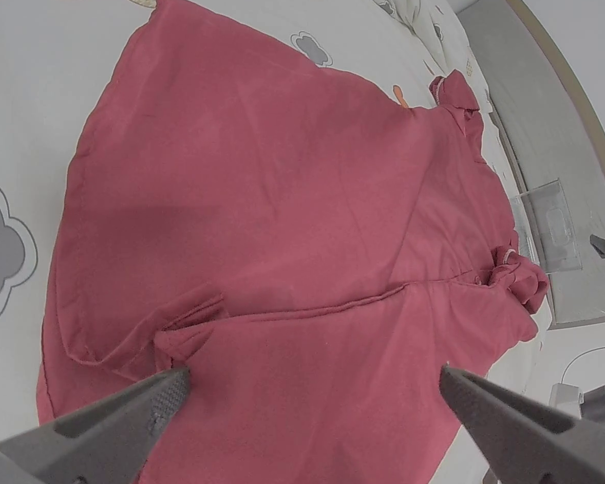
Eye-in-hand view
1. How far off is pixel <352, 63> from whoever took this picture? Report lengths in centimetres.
approximately 24.8 centimetres
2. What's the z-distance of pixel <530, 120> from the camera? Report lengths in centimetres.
approximately 78.6 centimetres
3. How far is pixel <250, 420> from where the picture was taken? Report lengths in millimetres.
approximately 97 millimetres
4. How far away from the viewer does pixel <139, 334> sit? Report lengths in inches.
approximately 3.2 inches
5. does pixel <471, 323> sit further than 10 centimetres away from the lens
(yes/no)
yes
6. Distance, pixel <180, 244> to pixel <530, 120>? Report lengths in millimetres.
approximately 1267 millimetres
